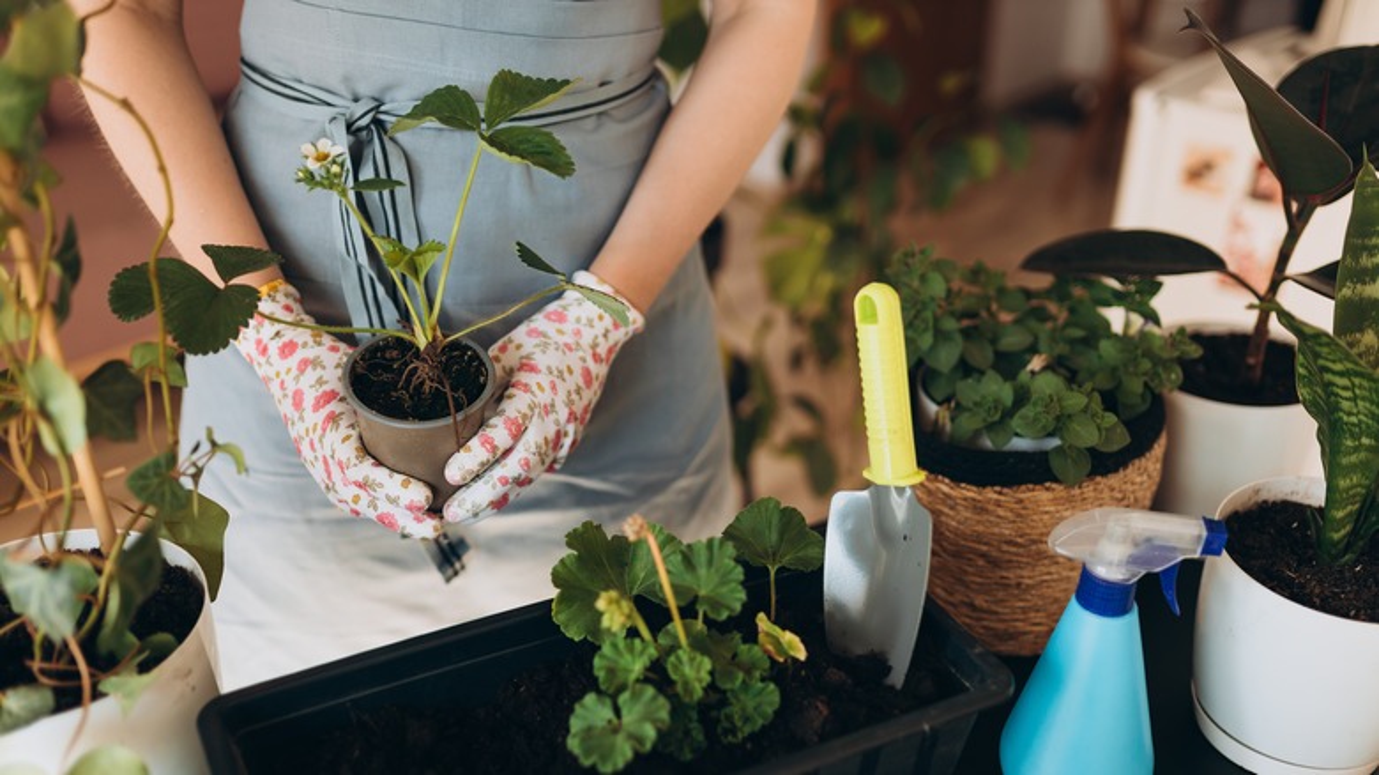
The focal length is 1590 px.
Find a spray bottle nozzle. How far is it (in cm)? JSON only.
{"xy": [1137, 544], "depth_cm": 100.3}
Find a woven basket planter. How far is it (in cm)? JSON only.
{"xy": [1019, 528], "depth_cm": 114.4}
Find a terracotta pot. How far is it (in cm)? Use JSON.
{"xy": [421, 436], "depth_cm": 109.0}
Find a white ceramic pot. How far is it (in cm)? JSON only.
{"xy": [1229, 448], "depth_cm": 126.6}
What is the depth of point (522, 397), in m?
1.168
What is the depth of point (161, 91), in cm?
128.0
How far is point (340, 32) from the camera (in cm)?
128.7
